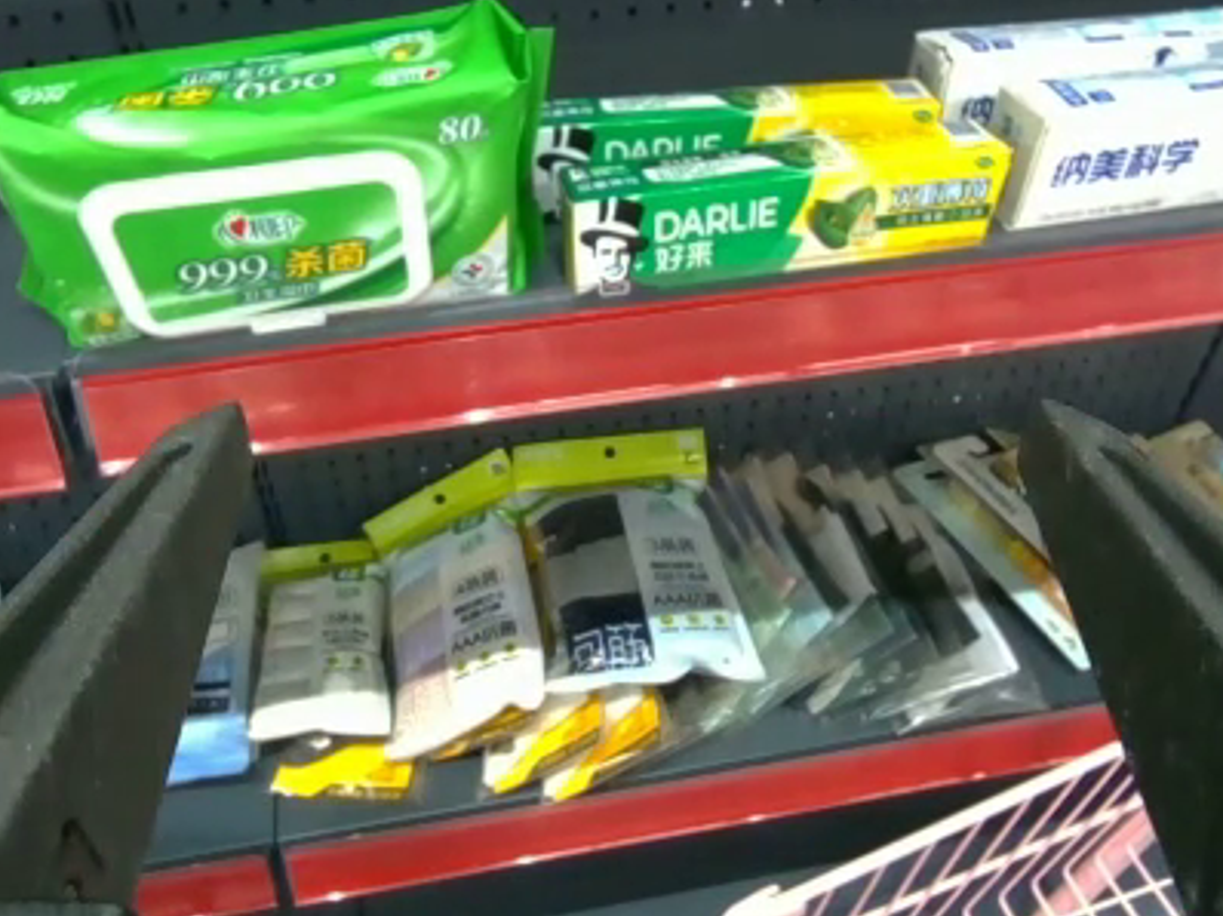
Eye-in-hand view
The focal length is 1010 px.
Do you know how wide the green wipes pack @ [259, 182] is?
10.4 centimetres.
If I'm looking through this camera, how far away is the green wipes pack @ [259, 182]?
35.0 centimetres.
